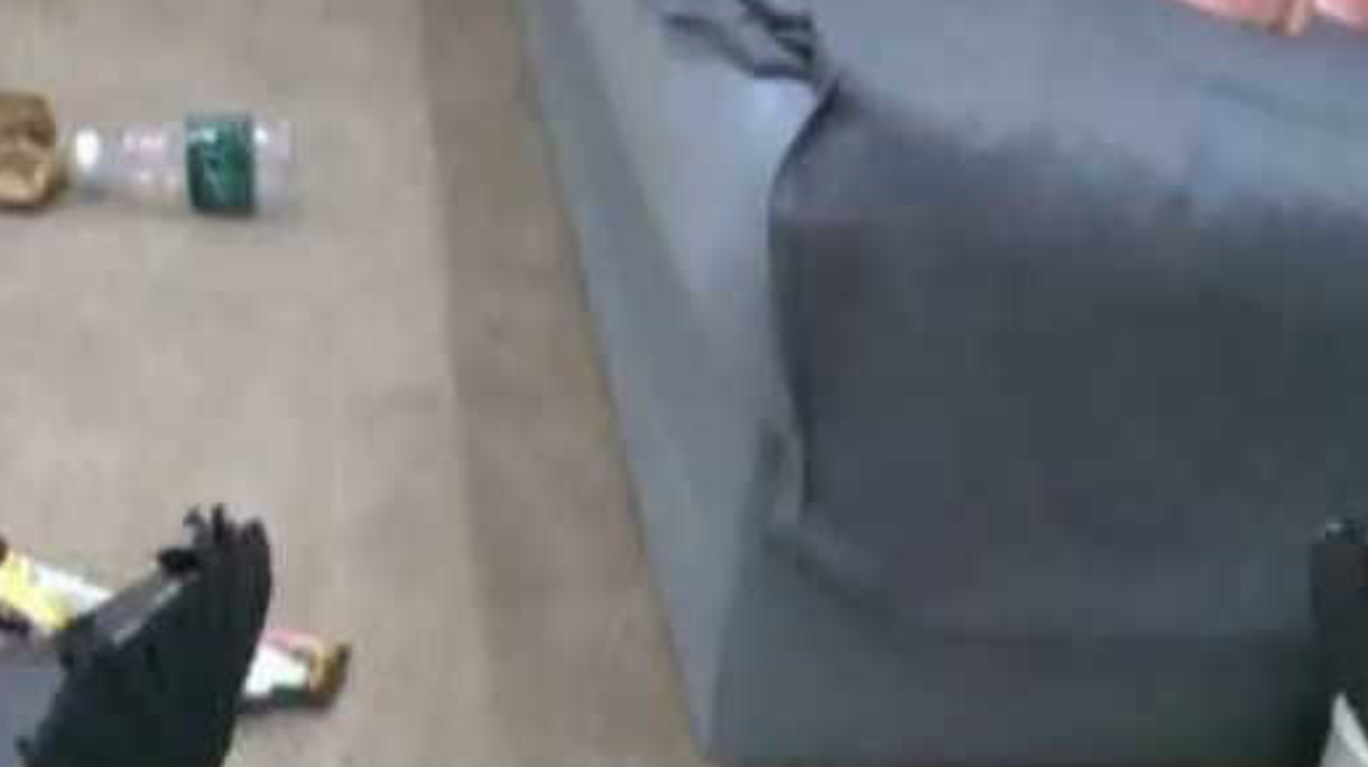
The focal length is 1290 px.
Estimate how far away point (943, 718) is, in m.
0.737
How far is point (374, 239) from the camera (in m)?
1.149
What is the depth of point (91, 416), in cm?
87.9
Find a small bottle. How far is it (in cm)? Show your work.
Location: (228, 165)
Edges: (70, 165), (292, 165)
Apparent size = 292 - 70 = 222 px
Real size ≈ 18.3 cm
Distance from the camera = focal length · real size / apparent size = 1290 · 18.3 / 222 = 106.3 cm
